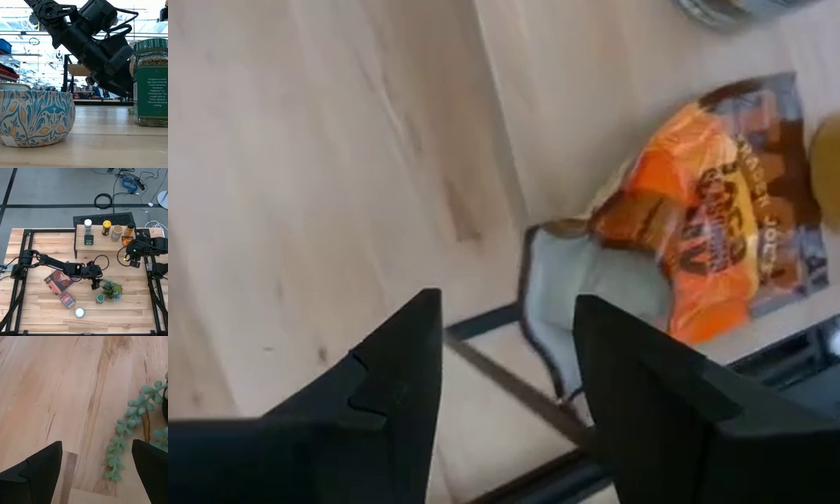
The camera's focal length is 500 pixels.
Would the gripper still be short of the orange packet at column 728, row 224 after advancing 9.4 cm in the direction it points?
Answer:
no
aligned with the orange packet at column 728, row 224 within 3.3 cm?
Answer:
no
